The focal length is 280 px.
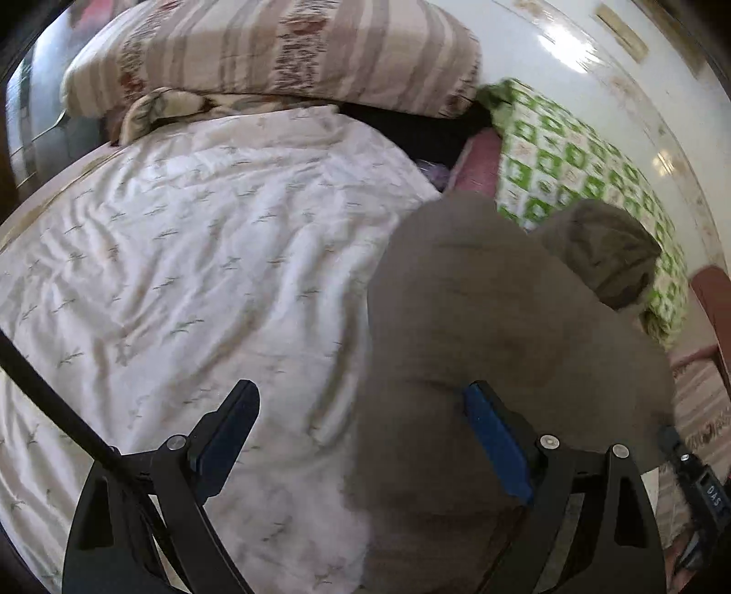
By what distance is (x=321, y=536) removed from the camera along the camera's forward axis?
0.137 m

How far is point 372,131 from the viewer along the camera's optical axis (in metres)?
0.380

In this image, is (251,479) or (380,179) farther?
(380,179)

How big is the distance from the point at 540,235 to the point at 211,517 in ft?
1.363

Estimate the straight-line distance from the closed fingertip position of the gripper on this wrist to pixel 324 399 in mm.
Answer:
76

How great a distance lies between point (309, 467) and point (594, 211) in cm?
40.5

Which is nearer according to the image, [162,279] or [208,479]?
[208,479]

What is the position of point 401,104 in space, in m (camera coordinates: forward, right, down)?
(0.358, 0.060, -0.317)

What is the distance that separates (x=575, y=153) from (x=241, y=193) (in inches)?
19.25

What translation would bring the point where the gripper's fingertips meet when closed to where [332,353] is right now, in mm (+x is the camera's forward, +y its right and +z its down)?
(85, -24, 2)

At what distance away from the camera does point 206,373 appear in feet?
0.549

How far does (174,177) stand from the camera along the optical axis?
249 millimetres

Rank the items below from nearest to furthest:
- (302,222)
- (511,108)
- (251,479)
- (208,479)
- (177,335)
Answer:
(208,479) < (251,479) < (177,335) < (302,222) < (511,108)

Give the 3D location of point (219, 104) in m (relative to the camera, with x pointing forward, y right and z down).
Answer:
(0.304, -0.220, -0.305)

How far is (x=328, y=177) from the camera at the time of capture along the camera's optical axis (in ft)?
1.122

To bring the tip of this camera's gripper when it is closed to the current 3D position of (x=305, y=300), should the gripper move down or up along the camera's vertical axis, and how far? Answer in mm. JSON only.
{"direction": "up", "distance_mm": 39}

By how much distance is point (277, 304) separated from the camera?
0.224 meters

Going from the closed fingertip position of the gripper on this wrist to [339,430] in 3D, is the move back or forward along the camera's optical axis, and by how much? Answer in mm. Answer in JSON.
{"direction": "forward", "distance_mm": 56}

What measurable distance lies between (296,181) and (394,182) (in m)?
0.152

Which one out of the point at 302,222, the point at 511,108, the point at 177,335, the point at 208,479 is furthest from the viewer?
the point at 511,108

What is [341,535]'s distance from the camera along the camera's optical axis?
142 mm

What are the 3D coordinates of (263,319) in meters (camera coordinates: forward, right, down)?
(0.212, -0.079, 0.011)

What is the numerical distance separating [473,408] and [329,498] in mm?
123

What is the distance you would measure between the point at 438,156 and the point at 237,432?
0.519 metres

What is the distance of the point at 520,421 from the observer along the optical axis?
0.253 feet

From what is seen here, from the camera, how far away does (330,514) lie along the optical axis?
149 millimetres

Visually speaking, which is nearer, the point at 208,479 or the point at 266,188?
the point at 208,479
